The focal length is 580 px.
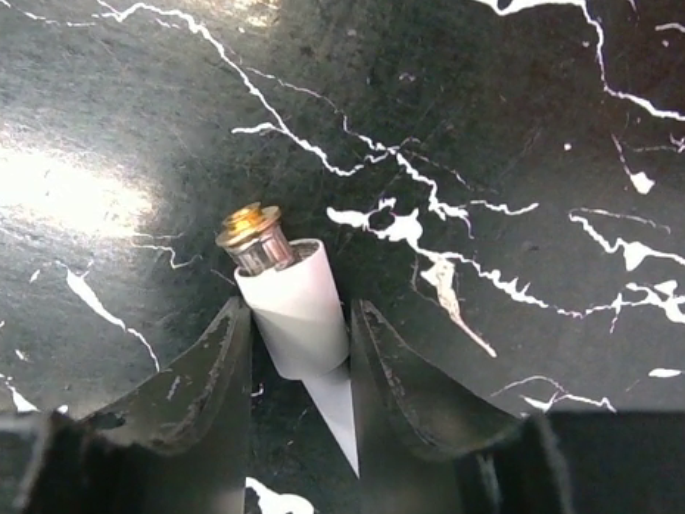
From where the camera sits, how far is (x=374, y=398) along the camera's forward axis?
0.281ft

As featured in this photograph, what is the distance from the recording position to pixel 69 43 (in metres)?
0.132

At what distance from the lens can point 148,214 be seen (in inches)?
5.62

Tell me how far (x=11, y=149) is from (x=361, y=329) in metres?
0.094

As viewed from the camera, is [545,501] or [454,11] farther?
[454,11]

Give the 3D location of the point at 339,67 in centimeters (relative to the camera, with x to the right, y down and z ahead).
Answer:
(-0.1, -4.8, 14.5)

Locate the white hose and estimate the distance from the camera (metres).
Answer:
(298, 301), 0.135 metres

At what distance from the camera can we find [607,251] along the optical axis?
0.559ft

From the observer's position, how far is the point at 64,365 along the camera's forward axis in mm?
146

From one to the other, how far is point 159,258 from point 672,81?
14.9 cm

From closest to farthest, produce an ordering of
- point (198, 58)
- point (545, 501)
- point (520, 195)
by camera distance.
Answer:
point (545, 501)
point (198, 58)
point (520, 195)

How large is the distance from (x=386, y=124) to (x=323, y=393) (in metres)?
0.074

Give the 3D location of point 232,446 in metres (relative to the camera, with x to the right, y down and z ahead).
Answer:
(-0.018, 0.031, 0.094)

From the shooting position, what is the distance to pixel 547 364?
0.173 metres

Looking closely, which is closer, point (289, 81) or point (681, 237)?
point (289, 81)

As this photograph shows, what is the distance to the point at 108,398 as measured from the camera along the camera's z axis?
15.0cm

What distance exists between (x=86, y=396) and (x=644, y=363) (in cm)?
16.1

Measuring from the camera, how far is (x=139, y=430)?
0.225ft
